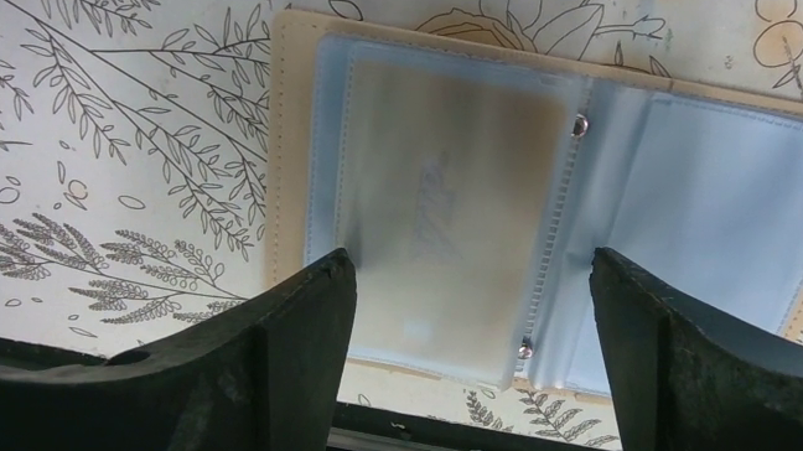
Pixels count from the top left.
Along the direction of approach, how far does the pale gold card at <450, 145> lie ahead of the tips?
Answer: 20 millimetres.
How much do the fingers need to go left or right to get in line with the pale gold card at <450, 145>?
Answer: 6 millimetres left.
